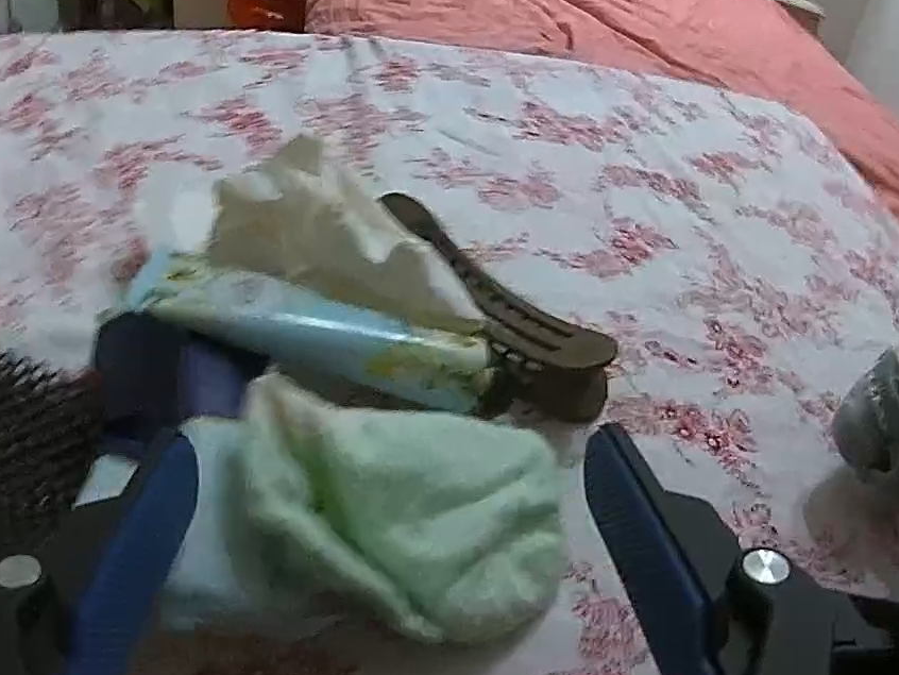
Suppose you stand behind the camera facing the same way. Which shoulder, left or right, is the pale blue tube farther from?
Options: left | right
right
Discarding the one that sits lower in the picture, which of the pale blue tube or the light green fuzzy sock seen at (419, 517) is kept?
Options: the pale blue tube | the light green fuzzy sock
the pale blue tube
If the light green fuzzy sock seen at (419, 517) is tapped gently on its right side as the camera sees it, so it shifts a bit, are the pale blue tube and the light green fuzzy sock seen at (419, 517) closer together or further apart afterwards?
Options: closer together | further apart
closer together
